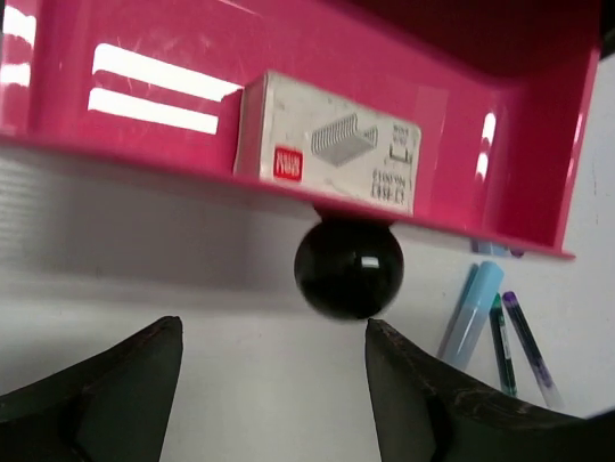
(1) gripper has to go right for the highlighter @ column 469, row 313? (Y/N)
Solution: Y
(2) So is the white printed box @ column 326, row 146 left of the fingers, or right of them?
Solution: Right
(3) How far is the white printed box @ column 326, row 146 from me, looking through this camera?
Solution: 0.123 m
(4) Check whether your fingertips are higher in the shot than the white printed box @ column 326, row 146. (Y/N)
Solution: N
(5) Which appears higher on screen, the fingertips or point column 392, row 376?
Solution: The fingertips
